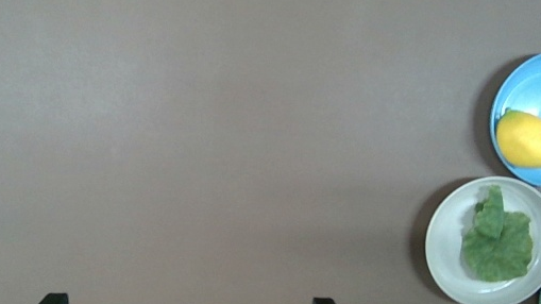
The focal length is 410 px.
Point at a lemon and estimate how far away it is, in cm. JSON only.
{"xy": [524, 135], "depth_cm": 54.8}
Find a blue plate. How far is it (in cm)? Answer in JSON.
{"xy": [526, 90], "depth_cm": 59.9}
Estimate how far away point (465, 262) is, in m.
0.62
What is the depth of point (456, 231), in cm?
61.6
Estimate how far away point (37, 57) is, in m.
0.60
